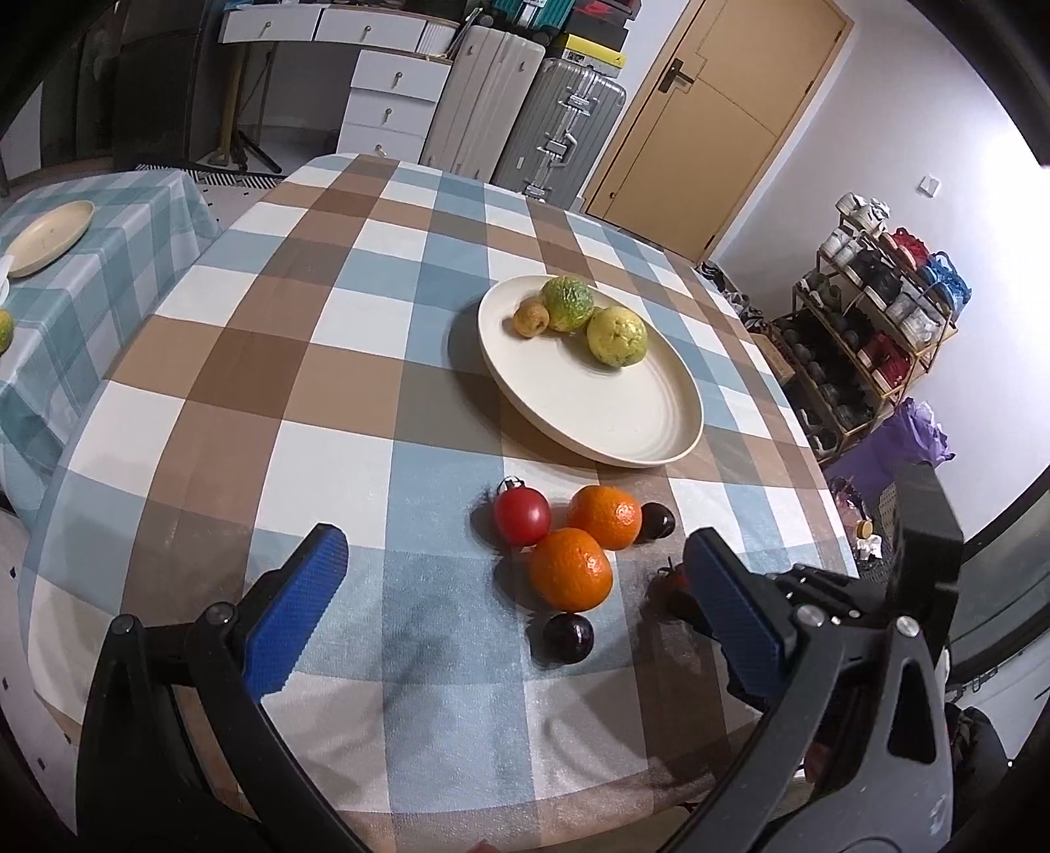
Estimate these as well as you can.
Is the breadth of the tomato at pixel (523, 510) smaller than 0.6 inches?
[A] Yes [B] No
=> B
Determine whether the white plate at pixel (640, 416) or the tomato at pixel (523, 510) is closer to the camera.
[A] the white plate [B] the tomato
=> B
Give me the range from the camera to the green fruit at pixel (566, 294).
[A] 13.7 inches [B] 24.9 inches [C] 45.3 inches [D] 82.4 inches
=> A
